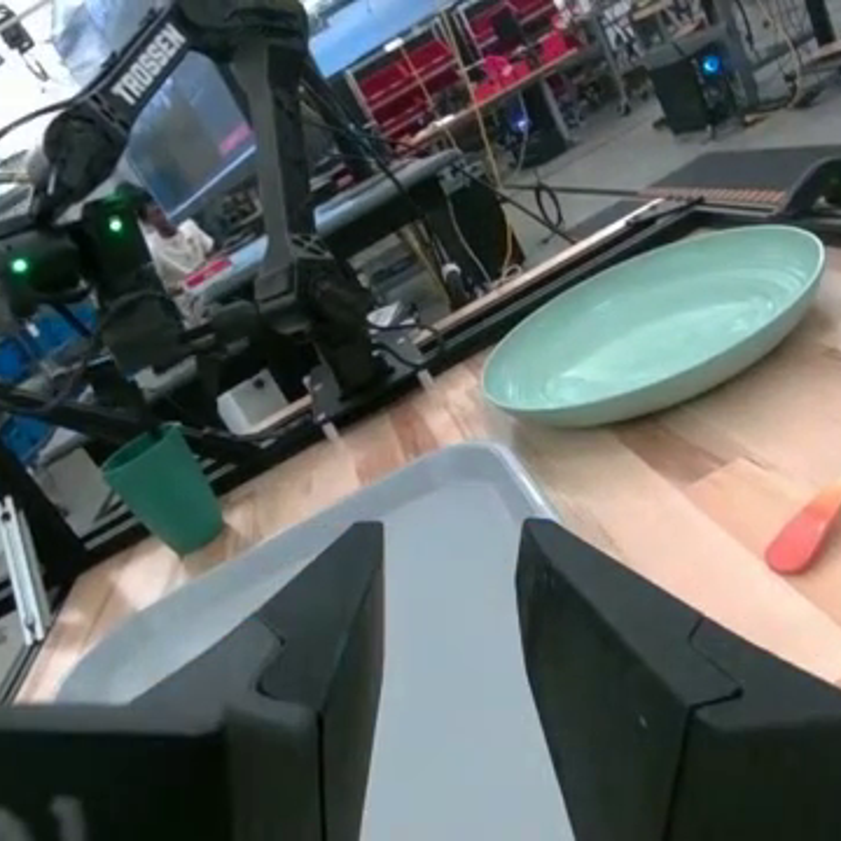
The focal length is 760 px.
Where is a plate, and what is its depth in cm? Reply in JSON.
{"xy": [669, 323], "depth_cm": 61.8}
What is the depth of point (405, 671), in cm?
39.7
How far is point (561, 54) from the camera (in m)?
5.30
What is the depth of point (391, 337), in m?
0.87
